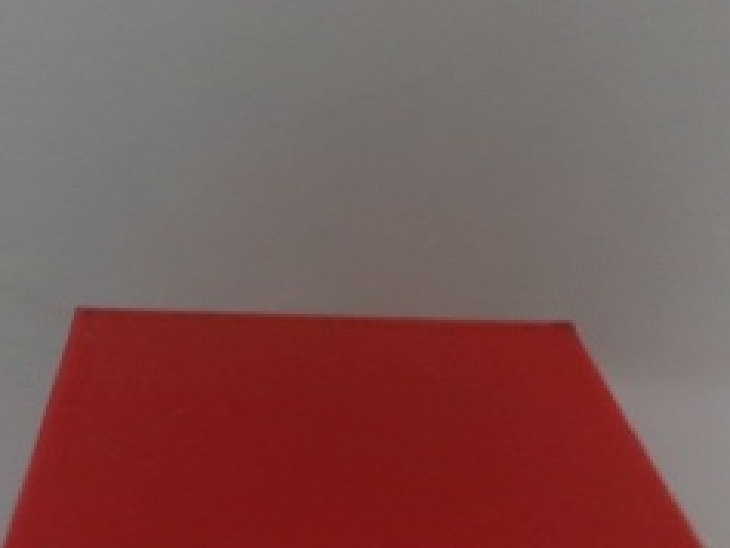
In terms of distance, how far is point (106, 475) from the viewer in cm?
11.0

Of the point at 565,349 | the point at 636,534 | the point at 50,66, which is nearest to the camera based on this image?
the point at 636,534

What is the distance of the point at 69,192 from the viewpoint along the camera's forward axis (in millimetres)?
175

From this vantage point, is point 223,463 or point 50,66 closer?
point 223,463

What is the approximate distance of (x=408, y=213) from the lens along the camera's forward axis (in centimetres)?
17.9

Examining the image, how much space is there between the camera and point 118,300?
0.179 m

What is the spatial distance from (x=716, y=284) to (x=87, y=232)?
0.081 metres

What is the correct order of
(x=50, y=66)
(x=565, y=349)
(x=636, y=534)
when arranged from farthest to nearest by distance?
(x=50, y=66) > (x=565, y=349) > (x=636, y=534)

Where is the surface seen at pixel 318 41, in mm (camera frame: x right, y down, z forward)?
(-6, -29, 173)

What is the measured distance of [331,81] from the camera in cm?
17.4

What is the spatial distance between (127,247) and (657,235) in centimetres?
6.7

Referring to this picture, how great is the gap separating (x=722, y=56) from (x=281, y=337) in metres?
0.069

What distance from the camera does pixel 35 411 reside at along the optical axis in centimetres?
18.1

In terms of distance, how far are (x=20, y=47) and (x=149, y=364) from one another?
5.6cm

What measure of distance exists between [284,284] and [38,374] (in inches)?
1.36

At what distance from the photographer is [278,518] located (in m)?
0.105

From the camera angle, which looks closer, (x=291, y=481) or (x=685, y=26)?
(x=291, y=481)

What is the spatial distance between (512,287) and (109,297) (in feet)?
0.171

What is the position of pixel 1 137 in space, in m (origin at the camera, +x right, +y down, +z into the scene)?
(-0.046, -0.017, 0.173)

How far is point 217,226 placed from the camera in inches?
7.00

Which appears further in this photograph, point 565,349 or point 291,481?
point 565,349

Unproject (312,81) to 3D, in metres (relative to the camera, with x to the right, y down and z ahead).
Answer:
(-0.007, -0.024, 0.174)

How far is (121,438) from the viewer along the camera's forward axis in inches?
4.64
